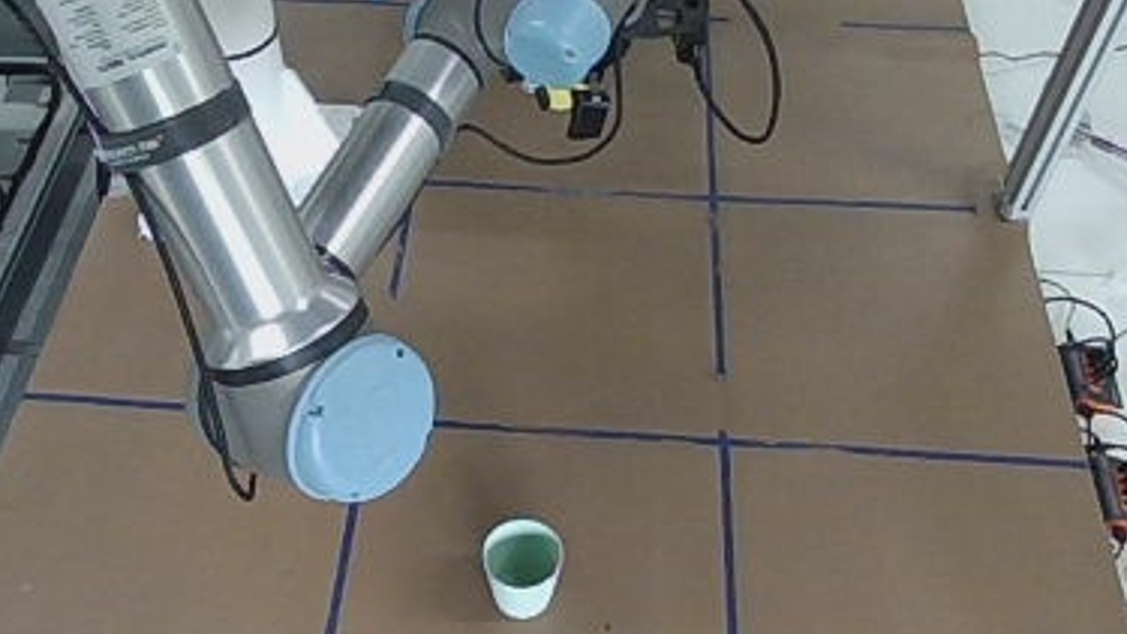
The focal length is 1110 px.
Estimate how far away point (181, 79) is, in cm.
64.4
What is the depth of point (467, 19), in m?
0.944
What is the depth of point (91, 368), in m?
1.295
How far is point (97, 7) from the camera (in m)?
0.613
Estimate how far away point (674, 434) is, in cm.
124.6
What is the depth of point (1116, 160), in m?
1.653
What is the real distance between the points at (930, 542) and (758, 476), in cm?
18.9
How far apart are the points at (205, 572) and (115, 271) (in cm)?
46.5
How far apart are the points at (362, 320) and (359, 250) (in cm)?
18.3
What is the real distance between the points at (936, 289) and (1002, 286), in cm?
8.5
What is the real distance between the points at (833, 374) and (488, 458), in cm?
42.0
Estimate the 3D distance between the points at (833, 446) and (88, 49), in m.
0.878
